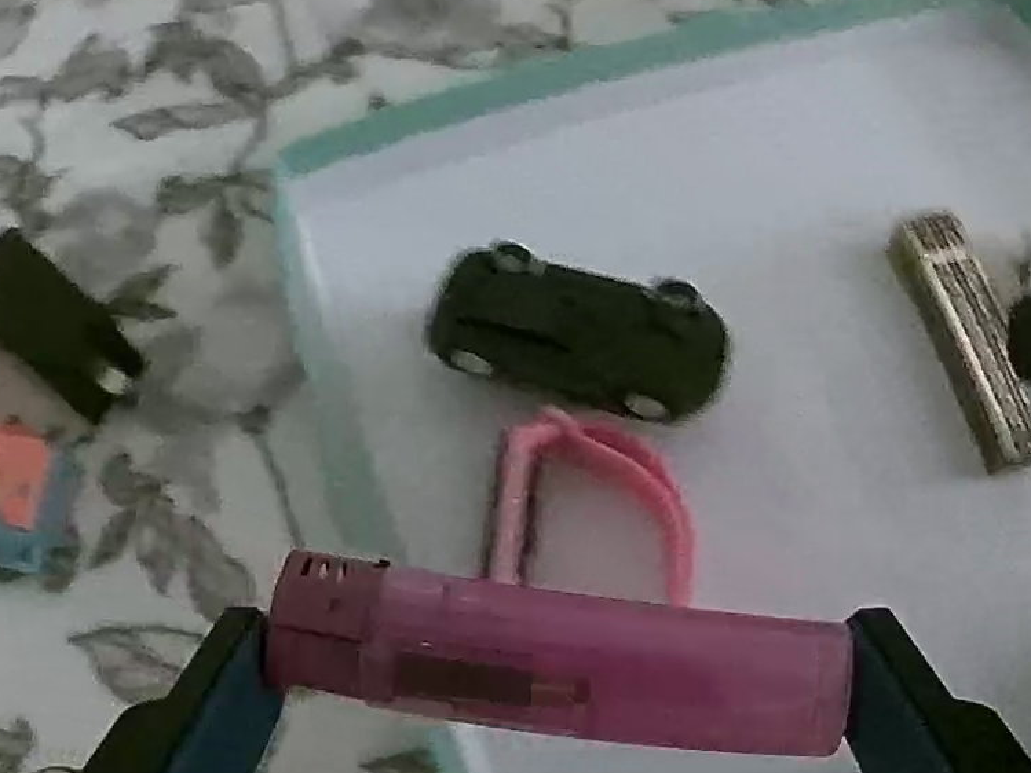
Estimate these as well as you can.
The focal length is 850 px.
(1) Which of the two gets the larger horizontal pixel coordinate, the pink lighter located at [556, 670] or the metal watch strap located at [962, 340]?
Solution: the metal watch strap
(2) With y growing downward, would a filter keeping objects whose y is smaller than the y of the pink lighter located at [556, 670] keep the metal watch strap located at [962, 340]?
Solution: yes
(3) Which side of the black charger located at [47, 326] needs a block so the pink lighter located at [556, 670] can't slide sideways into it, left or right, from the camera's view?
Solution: right
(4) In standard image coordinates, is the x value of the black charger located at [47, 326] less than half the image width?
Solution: yes
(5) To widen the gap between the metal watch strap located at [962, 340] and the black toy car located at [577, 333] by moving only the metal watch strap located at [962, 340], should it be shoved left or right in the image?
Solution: right
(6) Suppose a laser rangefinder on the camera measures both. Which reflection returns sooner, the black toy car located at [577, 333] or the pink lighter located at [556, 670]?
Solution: the pink lighter
